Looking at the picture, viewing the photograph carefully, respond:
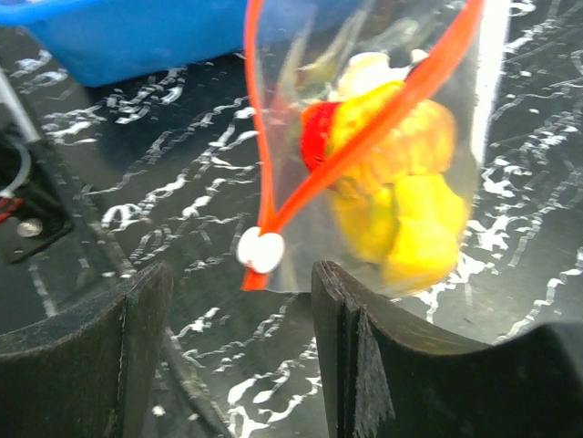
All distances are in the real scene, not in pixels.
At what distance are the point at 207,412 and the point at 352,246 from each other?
192 mm

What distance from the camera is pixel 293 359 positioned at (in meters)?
0.320

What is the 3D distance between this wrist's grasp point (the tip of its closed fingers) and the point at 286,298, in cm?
19.8

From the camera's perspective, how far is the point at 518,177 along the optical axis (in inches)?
15.12

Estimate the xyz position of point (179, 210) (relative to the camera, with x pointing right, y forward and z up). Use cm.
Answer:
(-10.8, 37.5, 0.8)

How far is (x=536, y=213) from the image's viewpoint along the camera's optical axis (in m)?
0.370

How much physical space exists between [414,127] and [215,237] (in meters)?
0.234

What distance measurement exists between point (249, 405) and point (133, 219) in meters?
0.200

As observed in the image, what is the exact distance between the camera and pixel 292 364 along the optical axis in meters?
0.318

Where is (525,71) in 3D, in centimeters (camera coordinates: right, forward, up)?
(24.6, 43.5, 15.6)

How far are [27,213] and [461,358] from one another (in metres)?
0.428

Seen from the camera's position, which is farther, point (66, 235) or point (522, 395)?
point (66, 235)

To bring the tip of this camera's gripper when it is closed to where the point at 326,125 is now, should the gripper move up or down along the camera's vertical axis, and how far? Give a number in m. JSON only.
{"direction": "up", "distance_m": 0.062}

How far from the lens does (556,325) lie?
0.036m

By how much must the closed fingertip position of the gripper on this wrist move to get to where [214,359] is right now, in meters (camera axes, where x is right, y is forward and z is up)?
(-0.044, 0.172, -0.097)

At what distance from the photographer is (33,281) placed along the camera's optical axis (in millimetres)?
347

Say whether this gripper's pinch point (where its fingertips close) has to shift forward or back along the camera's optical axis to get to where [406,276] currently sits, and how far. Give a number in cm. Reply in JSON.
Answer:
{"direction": "forward", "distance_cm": 5.7}

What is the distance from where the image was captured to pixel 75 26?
34.2cm

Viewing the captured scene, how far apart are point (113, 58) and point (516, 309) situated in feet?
1.459

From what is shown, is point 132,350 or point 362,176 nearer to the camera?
point 132,350

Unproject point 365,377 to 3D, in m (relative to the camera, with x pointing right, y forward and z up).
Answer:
(0.014, 0.078, -0.031)

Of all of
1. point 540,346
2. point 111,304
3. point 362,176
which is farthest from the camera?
point 362,176

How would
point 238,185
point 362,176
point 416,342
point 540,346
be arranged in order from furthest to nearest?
point 238,185 > point 362,176 > point 416,342 > point 540,346

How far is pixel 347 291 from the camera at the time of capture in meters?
0.111

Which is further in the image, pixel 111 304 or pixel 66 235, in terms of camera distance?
pixel 66 235

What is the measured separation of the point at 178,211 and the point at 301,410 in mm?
206

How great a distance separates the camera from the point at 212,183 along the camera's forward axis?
0.386 metres
